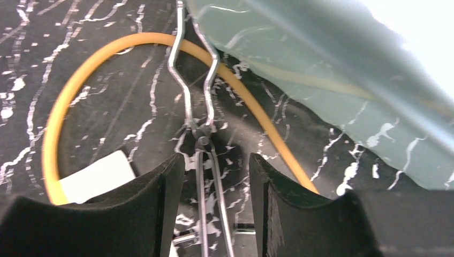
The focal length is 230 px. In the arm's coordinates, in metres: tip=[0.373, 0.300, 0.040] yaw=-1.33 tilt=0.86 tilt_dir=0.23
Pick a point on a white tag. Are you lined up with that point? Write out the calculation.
White tag: at (109, 173)
Where the gripper would land, going straight down: (215, 154)
Error right in the image ≈ -0.076 m
Error up in the image ≈ -0.013 m
Image right, in the arm's axes = (cos(yaw), sin(yaw)) = (cos(-1.33), sin(-1.33)) = (0.238, -0.971)
Image up, in the arm's axes = (-sin(yaw), cos(yaw)) = (0.971, 0.238)
Move = error right · image right + error up · image up = -0.076 · (0.238, -0.971) + (-0.013) · (0.971, 0.238) = (-0.031, 0.071) m
Target = tip + move = (0.373, 0.300) + (-0.031, 0.071) = (0.342, 0.371) m
Distance to move = √((-0.031)² + 0.071²) = 0.077 m
Lined up (within 0.02 m)? 0.077 ≥ 0.02, so no
